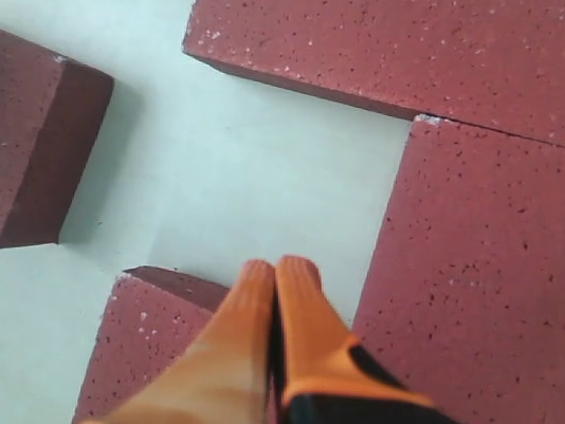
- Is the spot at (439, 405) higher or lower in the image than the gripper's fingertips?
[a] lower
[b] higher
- [a]
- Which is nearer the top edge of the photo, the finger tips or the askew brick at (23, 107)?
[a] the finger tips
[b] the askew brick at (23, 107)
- [b]
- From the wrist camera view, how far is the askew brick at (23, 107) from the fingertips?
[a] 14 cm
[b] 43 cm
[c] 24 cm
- [c]
